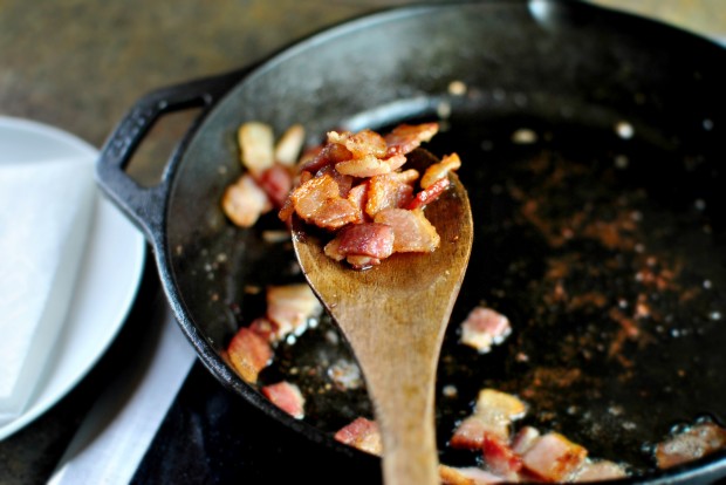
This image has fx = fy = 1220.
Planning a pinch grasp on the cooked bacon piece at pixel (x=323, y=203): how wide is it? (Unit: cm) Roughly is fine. 2 cm
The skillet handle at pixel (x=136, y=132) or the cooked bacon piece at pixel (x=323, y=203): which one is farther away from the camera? the skillet handle
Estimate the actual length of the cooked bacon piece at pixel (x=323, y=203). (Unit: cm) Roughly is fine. 3 cm
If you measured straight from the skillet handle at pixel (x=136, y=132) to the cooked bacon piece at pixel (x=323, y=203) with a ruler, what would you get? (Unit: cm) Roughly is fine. 12 cm
